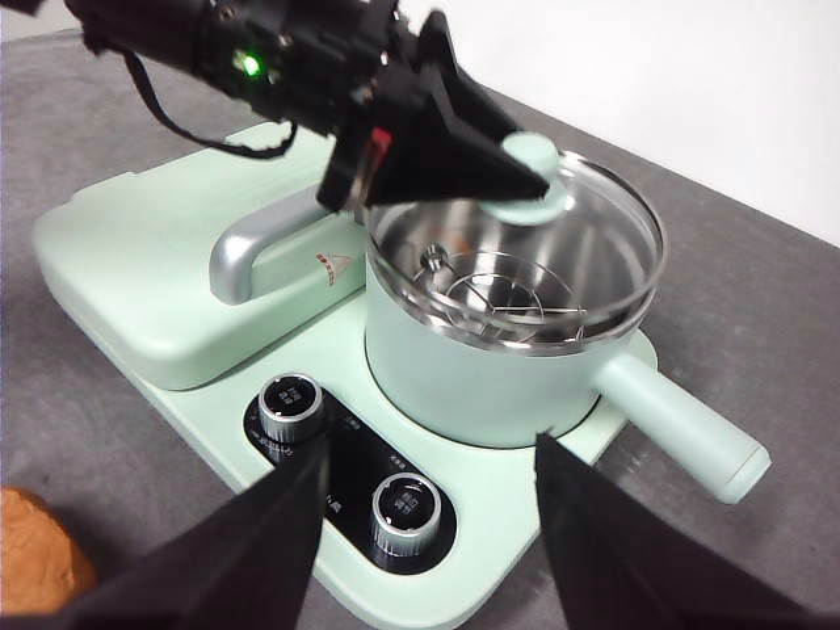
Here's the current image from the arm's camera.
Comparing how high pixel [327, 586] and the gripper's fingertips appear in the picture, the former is lower.
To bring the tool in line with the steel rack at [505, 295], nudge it right.
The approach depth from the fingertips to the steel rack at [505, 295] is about 0.240 metres.
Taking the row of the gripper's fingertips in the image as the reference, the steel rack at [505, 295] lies above it.
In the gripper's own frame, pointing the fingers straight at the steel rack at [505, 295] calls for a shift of 0.046 metres right and 0.050 metres down.
